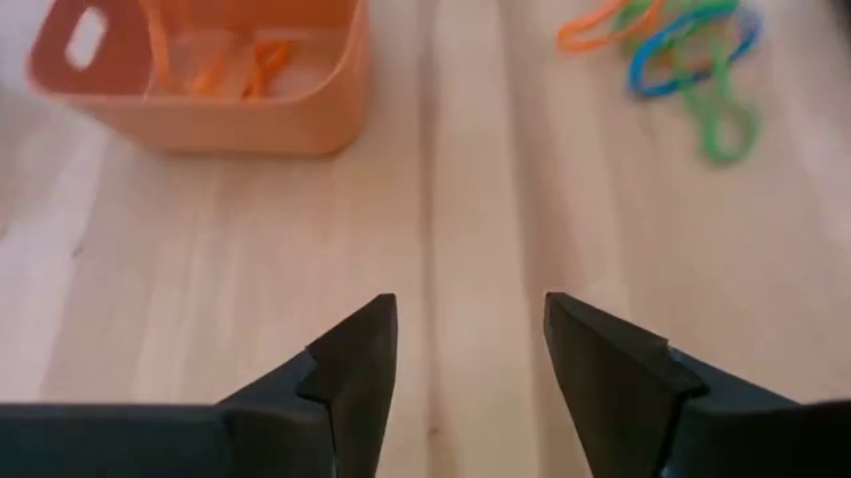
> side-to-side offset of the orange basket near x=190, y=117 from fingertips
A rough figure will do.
0.12 meters to the left
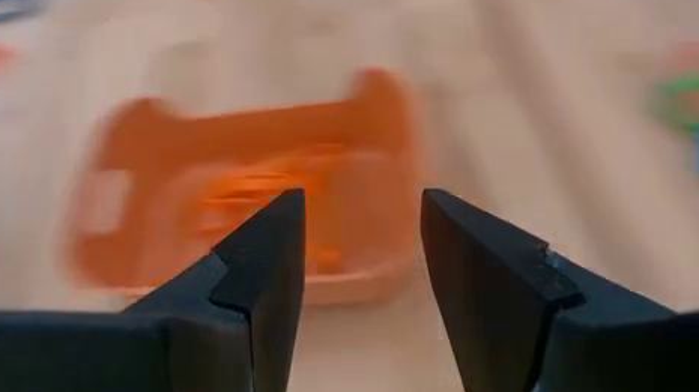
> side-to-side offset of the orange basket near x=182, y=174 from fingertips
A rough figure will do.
0.09 meters to the left
